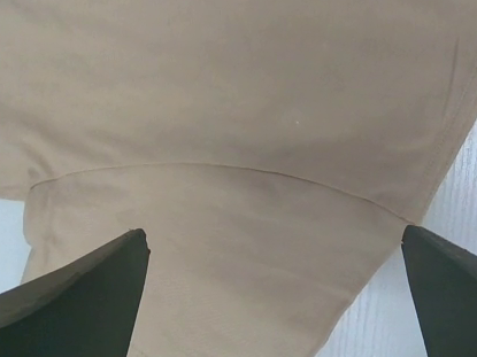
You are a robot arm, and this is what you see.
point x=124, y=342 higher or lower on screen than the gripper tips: Lower.
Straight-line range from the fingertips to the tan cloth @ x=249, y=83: 0.121 m.
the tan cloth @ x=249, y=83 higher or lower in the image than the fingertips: Higher.
